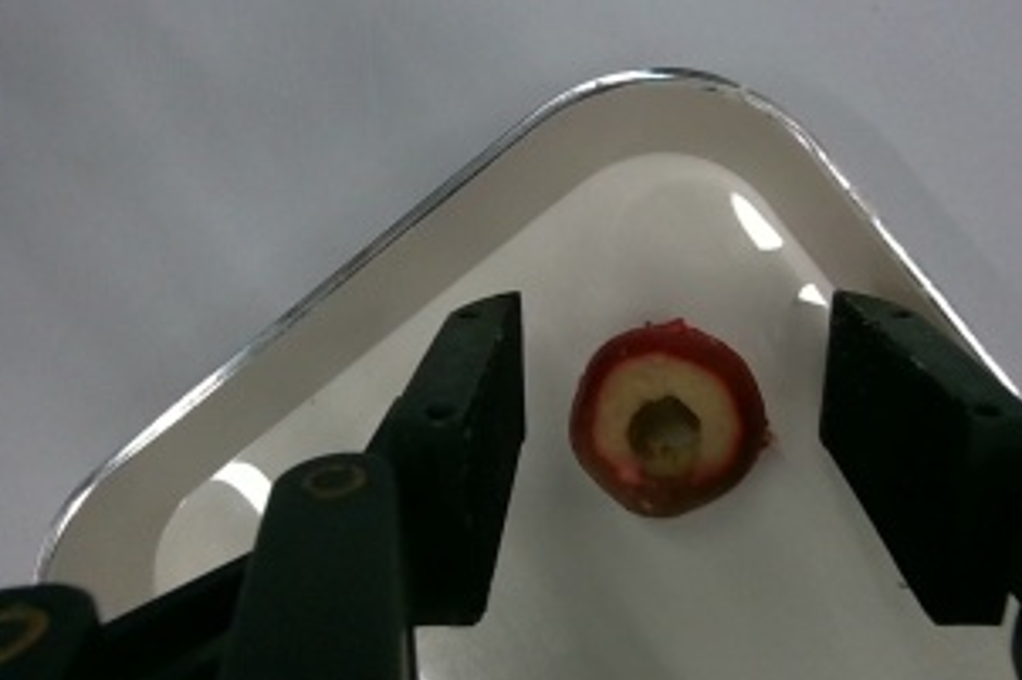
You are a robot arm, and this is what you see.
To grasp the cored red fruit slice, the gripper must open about 2.7 cm.
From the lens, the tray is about 12.5 cm away.
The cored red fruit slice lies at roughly 10.7 cm from the camera.
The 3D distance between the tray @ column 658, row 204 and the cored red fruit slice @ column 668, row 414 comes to 3.8 cm.
